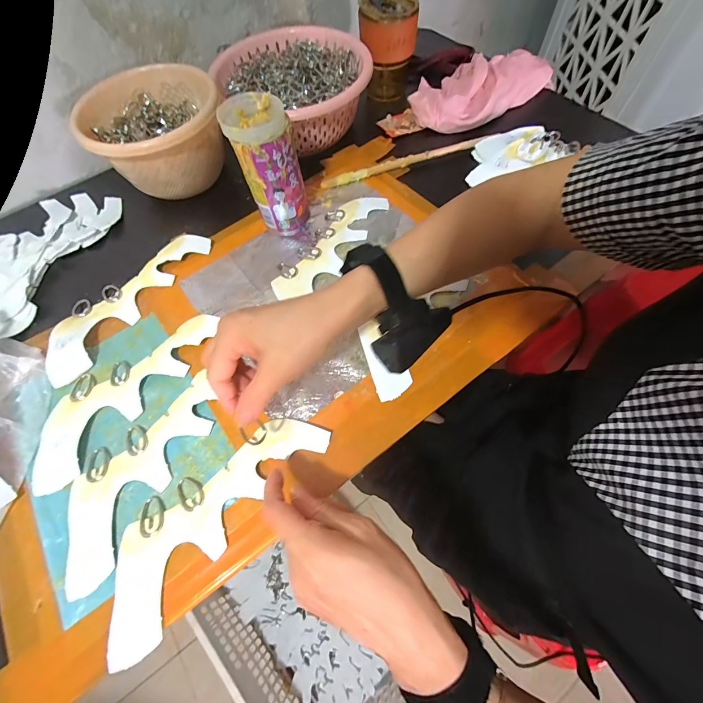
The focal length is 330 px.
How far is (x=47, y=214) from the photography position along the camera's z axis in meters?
0.47

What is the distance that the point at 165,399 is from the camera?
347 mm

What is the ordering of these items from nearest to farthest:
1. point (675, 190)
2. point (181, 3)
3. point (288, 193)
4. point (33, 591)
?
point (675, 190) < point (33, 591) < point (288, 193) < point (181, 3)

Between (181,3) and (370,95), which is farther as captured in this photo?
(370,95)

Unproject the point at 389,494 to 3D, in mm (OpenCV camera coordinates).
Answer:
(56, 212, 492)

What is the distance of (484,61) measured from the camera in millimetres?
477

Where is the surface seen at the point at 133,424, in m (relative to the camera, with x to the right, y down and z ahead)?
(-0.219, 0.074, 0.335)

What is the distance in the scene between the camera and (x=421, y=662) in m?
0.20

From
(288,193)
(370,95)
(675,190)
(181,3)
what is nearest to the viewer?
(675,190)

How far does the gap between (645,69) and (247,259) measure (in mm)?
712

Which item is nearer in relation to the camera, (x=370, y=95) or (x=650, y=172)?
(x=650, y=172)

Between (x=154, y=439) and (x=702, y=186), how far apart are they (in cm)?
45.2

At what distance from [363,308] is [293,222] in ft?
0.80

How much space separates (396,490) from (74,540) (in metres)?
0.36

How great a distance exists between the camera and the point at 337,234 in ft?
1.39

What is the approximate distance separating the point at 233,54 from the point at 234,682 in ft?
3.57

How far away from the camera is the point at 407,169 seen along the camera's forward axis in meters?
0.47

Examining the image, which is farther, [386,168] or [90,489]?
[386,168]

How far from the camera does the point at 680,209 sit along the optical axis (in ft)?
0.66

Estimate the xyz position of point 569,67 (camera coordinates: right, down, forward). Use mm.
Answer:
(411, -534, 626)

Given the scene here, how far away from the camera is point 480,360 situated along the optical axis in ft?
1.14

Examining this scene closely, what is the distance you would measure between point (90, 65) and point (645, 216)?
24.85 inches

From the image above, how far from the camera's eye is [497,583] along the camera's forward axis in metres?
0.41
